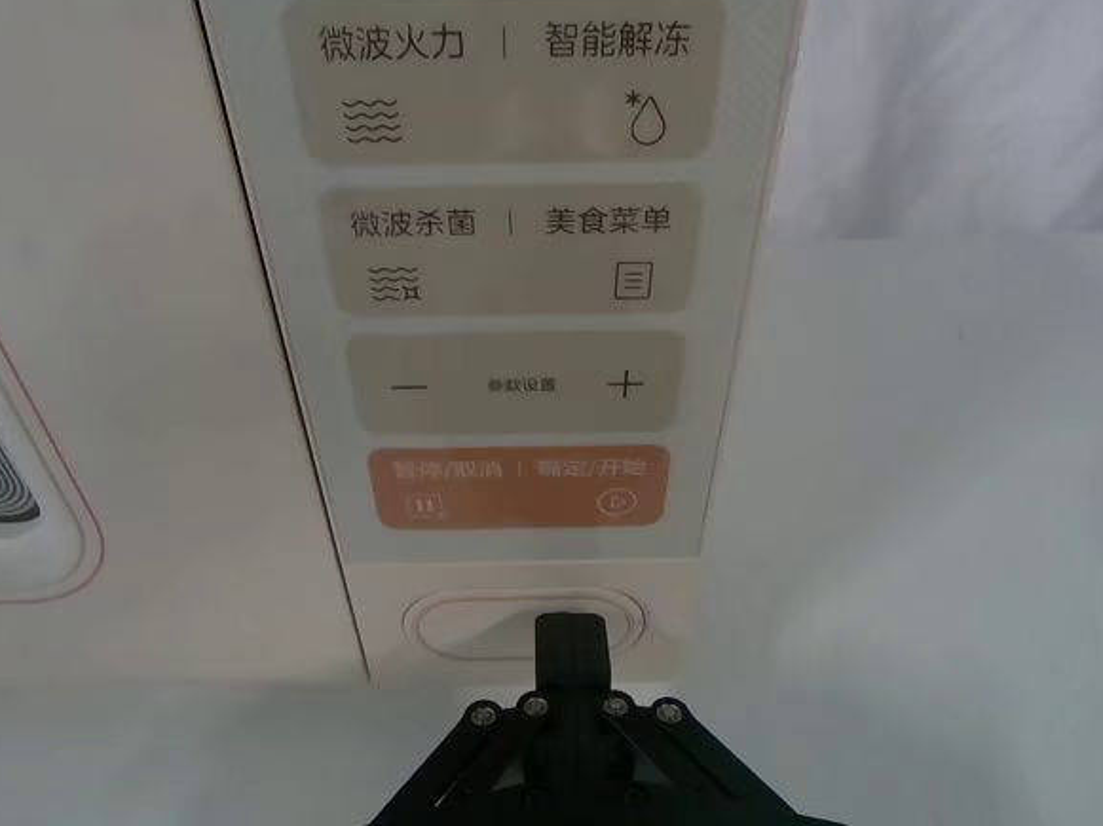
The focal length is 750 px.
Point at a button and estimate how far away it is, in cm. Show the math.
Location: (540, 380)
Opposite edges: (354, 386), (679, 381)
Size in the image = sqrt((679 - 354)^2 + (386 - 381)^2) = 325 px
True size: about 5.8 cm
Distance from the camera = focal length * true size / size in the image = 750 * 5.8 / 325 = 13.4 cm
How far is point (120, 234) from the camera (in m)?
0.117
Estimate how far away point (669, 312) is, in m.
0.126
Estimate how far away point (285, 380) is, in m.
0.135
